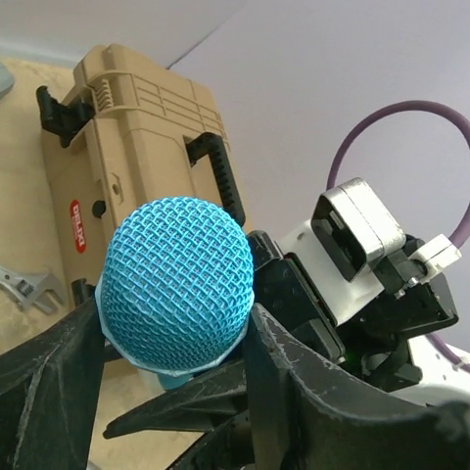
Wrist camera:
**how far is the blue microphone away from the gripper tips
Measure in inches. Use a full sentence.**
The distance from the fingertips to the blue microphone is 1.6 inches.

